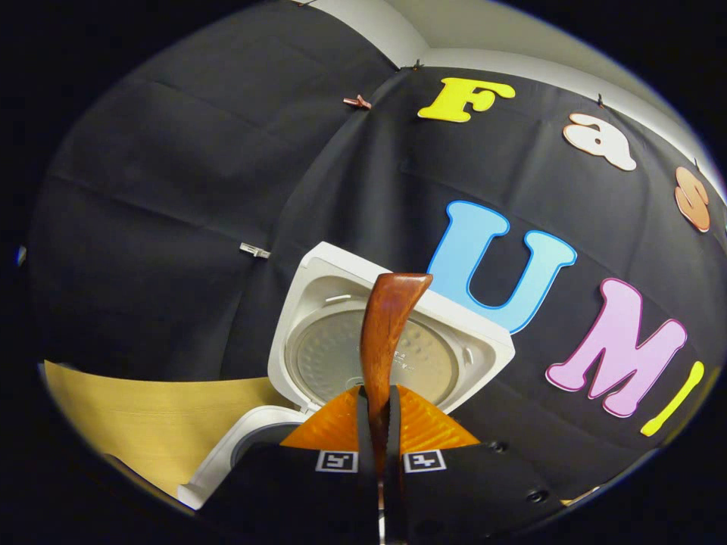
Which lies at a shorter distance from the camera: point column 382, row 142 or the wooden spoon near column 385, row 333?
Answer:
The wooden spoon near column 385, row 333.
Point column 292, row 241 — depth? [cm]
Answer:
65.2 centimetres.
camera to point column 392, row 174 distance pls
[cm]
Answer:
56.2 centimetres.
How far into the scene is point column 335, row 178, counting from the camera? [cm]
Answer:
60.6 centimetres.
Compare point column 233, row 175 with point column 386, row 371: which one is closer to the camera?
Answer:
Point column 386, row 371.
How far is point column 435, row 331 from me, looking through this camera? [cm]
Answer:
20.2 centimetres.
